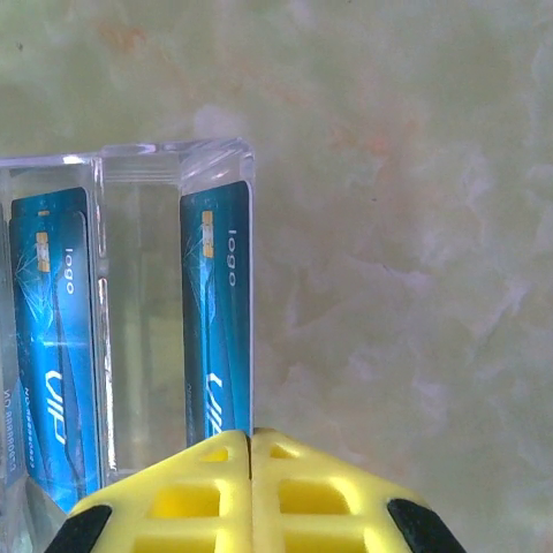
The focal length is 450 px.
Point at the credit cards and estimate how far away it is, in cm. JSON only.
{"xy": [53, 346], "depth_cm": 13.7}
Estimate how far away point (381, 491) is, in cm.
6.6
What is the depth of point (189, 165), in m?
0.149
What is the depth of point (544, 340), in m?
0.157
